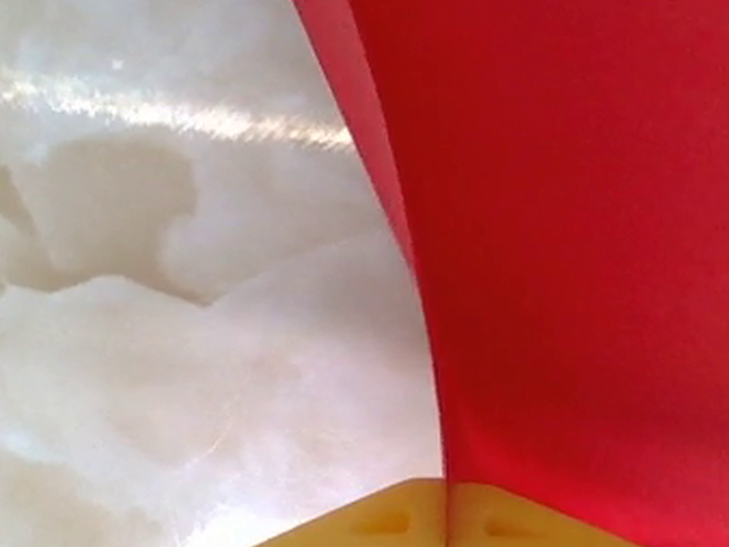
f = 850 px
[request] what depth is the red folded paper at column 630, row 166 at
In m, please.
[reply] 0.12
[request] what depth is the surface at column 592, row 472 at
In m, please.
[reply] 0.13
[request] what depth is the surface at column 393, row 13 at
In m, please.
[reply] 0.12
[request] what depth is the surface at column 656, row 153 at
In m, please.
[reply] 0.12
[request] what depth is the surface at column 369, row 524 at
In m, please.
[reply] 0.08
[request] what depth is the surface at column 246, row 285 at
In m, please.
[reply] 0.14
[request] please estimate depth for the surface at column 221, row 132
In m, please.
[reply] 0.14
